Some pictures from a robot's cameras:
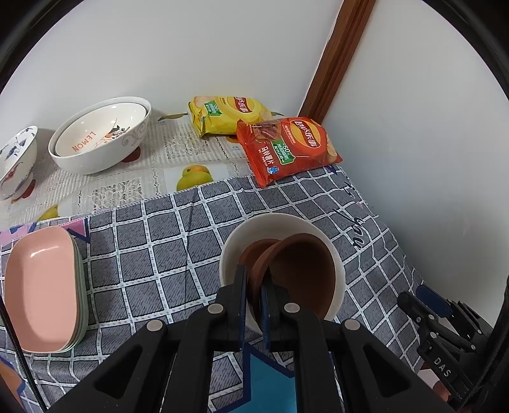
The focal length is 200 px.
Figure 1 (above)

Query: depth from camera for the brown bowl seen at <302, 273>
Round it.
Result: 13 cm
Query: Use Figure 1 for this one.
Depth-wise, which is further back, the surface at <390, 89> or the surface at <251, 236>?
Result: The surface at <390, 89>
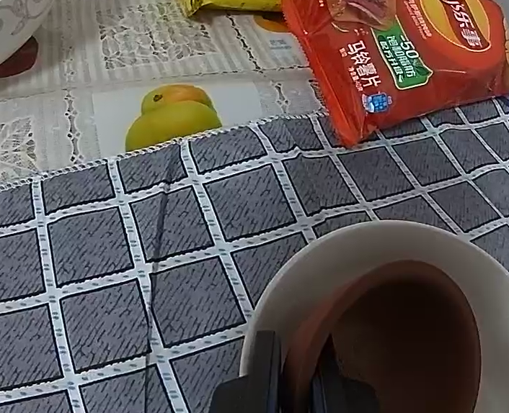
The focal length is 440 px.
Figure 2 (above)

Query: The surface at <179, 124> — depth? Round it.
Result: 24 cm
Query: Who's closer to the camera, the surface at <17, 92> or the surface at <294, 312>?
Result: The surface at <294, 312>
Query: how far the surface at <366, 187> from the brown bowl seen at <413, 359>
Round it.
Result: 13 cm
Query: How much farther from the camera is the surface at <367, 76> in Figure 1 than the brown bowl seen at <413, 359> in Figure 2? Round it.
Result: 20 cm
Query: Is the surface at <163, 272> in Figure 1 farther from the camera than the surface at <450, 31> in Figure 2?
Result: No
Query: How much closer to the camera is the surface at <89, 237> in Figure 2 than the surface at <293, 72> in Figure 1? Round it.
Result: 20 cm
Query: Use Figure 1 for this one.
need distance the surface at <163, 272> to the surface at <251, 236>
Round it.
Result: 10 cm
